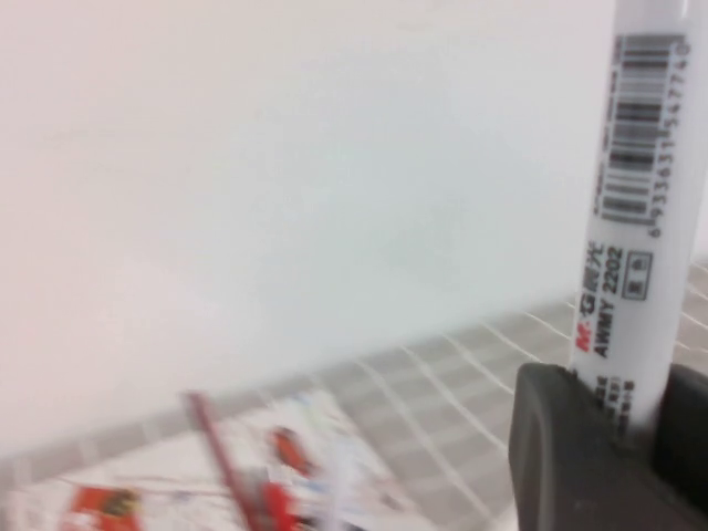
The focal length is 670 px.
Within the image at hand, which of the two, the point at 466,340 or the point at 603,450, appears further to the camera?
the point at 466,340

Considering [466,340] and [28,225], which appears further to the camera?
[466,340]

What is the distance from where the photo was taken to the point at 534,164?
603 millimetres

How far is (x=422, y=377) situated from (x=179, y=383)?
215 mm

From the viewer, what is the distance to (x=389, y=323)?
24.10 inches

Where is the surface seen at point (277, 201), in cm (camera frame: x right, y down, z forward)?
(-5.3, -5.5, 50.8)

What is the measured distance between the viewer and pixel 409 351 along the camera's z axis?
64.4cm

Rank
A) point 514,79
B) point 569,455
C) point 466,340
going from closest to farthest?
point 569,455, point 514,79, point 466,340

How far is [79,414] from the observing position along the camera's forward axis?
20.33 inches

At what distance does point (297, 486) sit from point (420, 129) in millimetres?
290

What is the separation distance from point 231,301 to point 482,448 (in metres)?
0.229

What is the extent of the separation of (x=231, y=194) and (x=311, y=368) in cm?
18.8

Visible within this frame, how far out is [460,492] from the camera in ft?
1.601

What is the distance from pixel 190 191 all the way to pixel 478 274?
0.947 feet

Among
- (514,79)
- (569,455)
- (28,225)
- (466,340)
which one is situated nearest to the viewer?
(569,455)

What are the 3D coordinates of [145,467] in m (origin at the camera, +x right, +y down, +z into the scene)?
(-0.151, 0.145, 0.506)

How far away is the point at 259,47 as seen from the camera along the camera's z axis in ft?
1.479

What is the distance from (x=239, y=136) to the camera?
0.473 m

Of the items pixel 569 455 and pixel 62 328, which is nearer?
pixel 569 455

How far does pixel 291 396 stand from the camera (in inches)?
23.19

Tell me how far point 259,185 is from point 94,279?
134 mm

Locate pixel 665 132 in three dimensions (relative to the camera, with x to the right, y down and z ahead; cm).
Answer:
(4.0, -1.8, 8.5)

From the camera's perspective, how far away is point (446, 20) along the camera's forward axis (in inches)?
19.78
